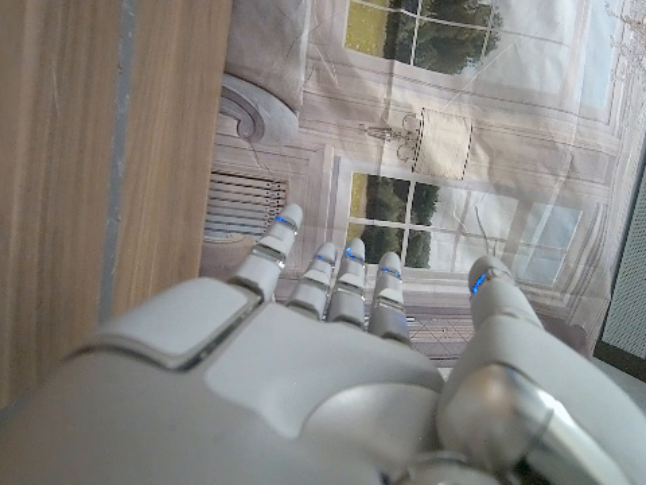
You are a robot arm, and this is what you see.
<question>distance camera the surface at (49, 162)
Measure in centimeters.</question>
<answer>about 21.9 cm</answer>
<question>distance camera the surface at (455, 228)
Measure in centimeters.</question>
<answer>about 61.5 cm</answer>
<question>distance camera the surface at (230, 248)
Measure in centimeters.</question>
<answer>about 57.8 cm</answer>
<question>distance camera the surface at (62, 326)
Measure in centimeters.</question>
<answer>about 25.1 cm</answer>
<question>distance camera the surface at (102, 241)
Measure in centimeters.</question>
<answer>about 28.4 cm</answer>
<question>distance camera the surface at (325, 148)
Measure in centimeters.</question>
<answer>about 57.2 cm</answer>
